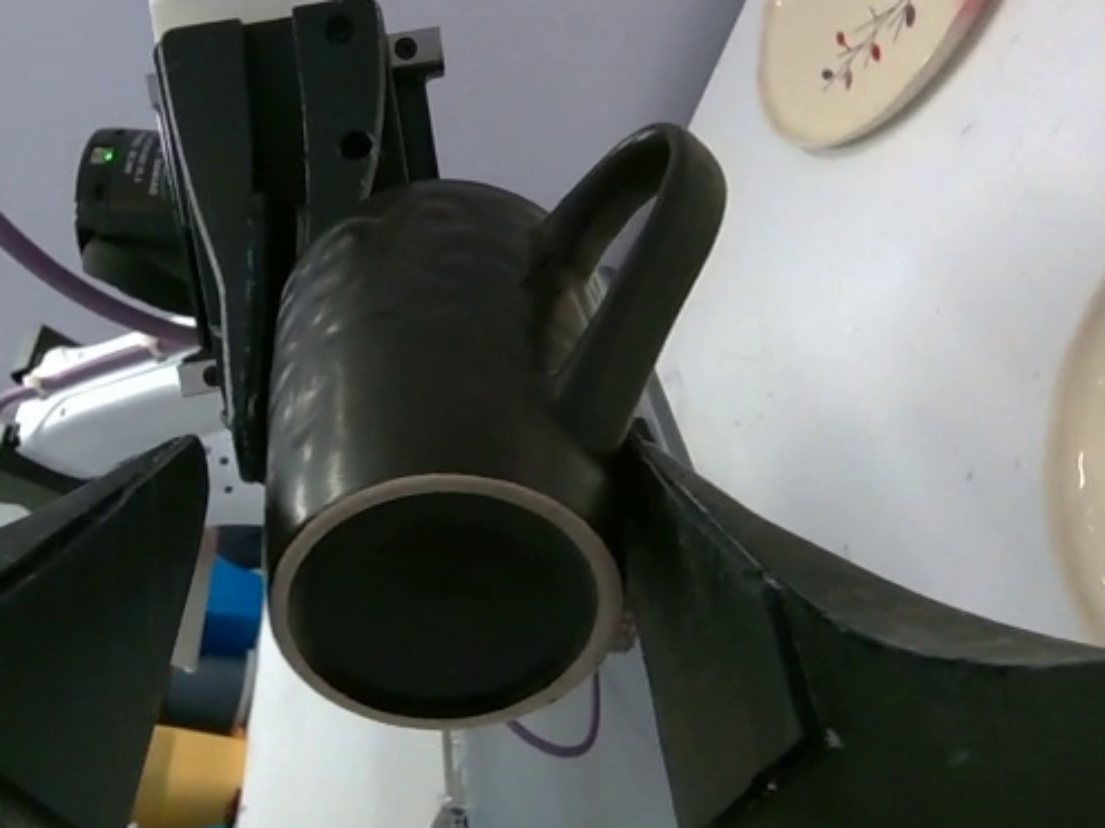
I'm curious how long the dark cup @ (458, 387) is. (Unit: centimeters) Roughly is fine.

10 cm.

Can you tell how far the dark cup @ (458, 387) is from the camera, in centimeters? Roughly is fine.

12 cm from the camera.

